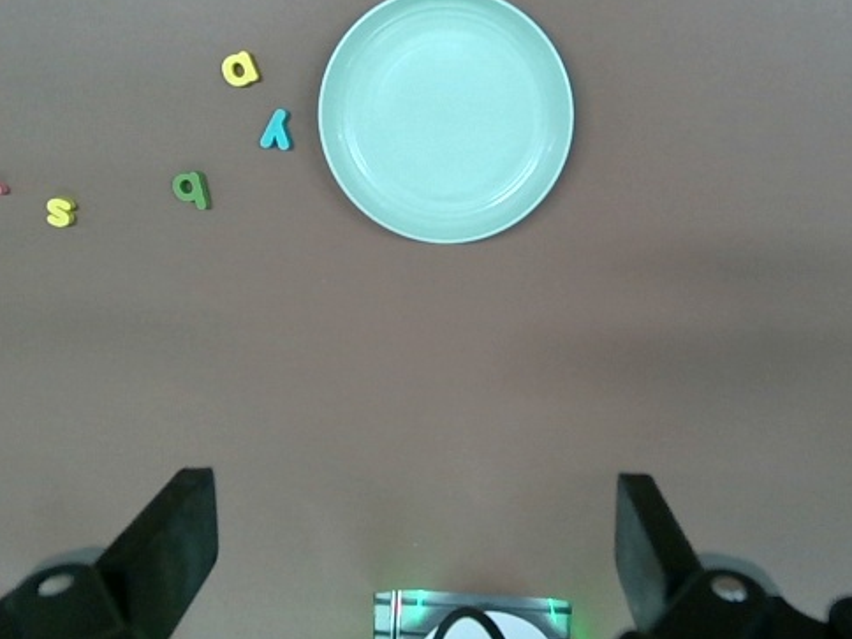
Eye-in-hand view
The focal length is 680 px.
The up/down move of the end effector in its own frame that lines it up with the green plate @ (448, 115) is 12 cm up.
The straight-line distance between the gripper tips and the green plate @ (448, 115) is 42 cm.
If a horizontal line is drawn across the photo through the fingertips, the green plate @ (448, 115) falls above it.
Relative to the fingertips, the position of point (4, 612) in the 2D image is lower.
